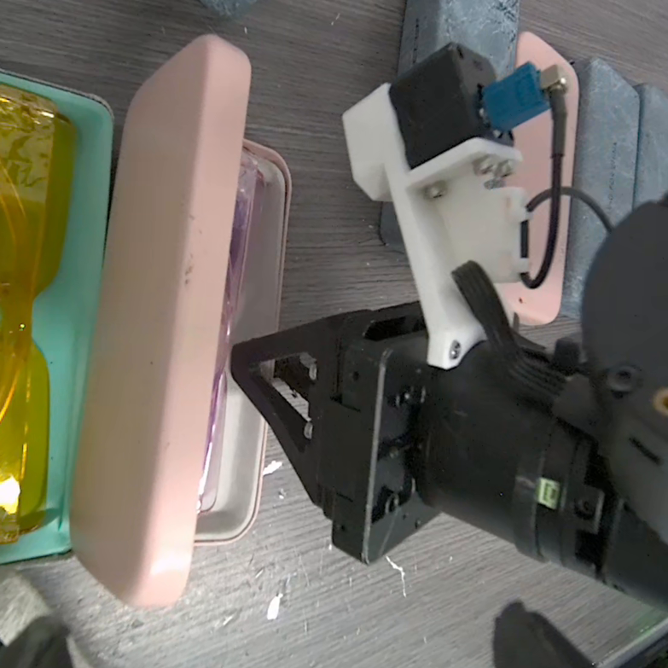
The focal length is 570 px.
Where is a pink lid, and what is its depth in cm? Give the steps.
Location: (138, 463)
Opposite edges: (123, 600), (192, 43)
Size in the image = sqrt((192 - 123)^2 + (600 - 43)^2) = 561 px
Actual size: about 15.6 cm
Depth = focal length * actual size / size in the image = 570 * 15.6 / 561 = 15.9 cm
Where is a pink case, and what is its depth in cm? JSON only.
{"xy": [543, 310], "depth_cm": 34.9}
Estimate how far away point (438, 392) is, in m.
0.173
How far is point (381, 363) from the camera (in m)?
0.162
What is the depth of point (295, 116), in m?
0.289
